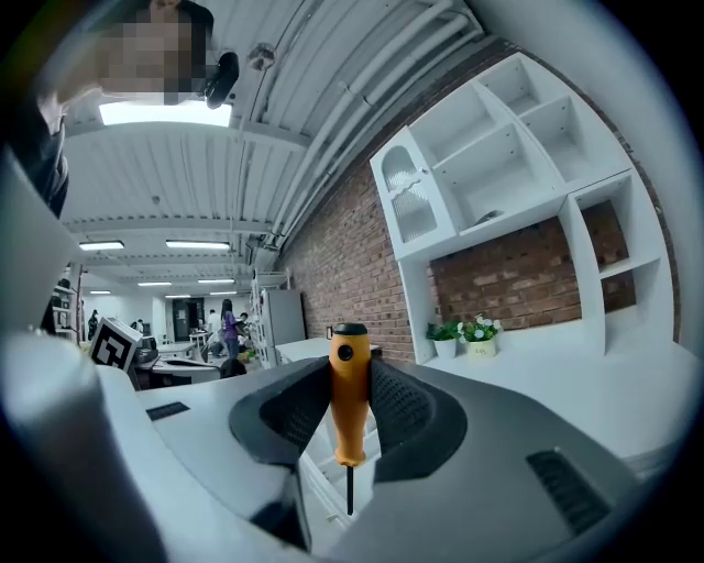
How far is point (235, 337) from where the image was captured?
2.70 meters

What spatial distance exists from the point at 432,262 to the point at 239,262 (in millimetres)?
4511

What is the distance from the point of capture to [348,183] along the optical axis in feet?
5.15

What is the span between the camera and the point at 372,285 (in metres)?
1.34

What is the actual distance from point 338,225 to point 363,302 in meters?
0.86

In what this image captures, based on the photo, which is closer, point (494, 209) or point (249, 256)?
point (494, 209)

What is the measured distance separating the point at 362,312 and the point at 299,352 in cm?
67.4

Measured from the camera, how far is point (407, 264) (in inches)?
31.11

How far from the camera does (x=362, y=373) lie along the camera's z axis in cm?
9.5

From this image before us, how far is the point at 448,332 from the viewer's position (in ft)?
2.18

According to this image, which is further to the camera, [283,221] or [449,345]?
[283,221]

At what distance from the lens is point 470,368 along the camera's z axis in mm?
505

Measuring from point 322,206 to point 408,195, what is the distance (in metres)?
1.56

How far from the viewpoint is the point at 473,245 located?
2.419 ft

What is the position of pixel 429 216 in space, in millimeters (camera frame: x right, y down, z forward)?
(312, -255, 620)

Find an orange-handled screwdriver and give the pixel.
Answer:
(351, 403)

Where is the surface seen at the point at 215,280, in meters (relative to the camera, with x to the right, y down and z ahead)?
(-3.803, 0.071, 3.814)
